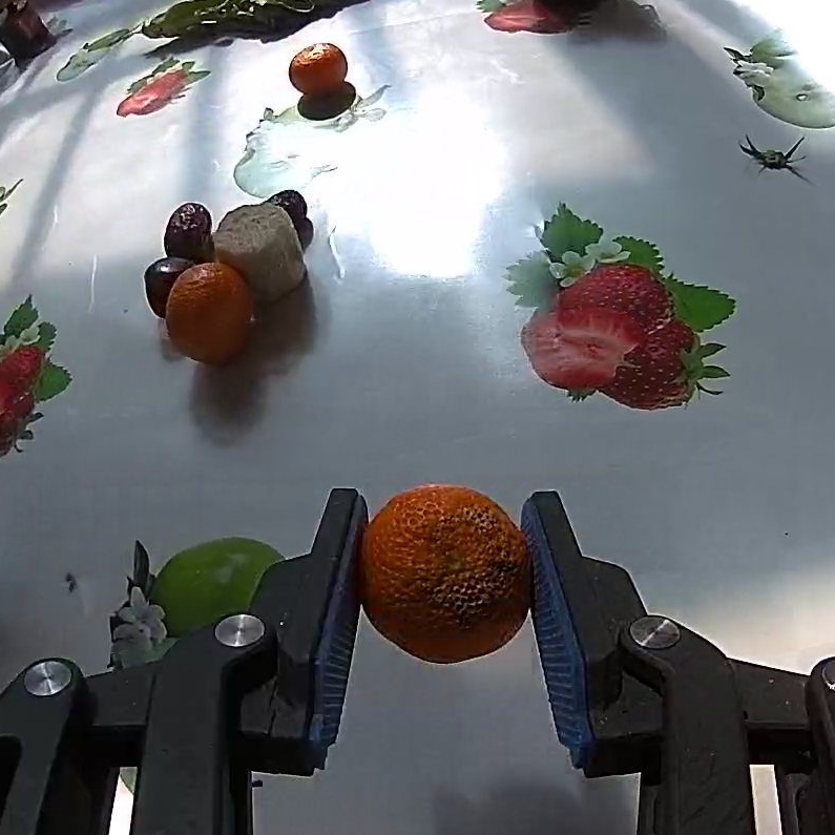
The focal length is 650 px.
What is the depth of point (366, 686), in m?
0.151
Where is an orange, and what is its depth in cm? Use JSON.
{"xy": [444, 560], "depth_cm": 9.8}
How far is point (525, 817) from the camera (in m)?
0.123
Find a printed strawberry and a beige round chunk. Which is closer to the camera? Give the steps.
Printed strawberry: pixel (572, 351), depth ~ 20.3 cm
Beige round chunk: pixel (257, 243), depth ~ 22.5 cm
Comparison: 20.3 < 22.5
Answer: printed strawberry
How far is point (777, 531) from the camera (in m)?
0.153
